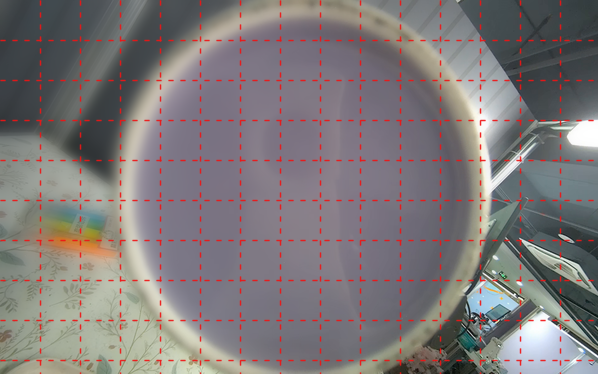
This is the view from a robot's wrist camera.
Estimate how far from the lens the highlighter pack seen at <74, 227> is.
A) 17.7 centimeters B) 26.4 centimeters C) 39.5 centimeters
C
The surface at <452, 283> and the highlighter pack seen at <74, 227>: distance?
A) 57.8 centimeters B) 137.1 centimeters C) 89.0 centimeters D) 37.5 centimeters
A
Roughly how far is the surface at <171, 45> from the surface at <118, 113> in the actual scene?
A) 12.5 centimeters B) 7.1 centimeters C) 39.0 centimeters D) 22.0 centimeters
D
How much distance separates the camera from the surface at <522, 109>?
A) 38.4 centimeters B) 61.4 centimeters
B
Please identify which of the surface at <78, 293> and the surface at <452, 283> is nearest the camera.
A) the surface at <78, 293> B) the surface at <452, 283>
B
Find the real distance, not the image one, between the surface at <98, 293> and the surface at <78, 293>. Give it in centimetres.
2.5 centimeters
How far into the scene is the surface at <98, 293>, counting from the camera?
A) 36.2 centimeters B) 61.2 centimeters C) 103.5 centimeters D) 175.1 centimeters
A
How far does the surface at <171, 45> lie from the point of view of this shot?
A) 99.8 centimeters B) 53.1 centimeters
B
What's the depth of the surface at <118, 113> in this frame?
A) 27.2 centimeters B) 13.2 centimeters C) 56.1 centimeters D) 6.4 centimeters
C
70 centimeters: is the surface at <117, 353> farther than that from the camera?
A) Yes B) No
B
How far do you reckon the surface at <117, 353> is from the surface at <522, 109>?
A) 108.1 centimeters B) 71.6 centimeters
A
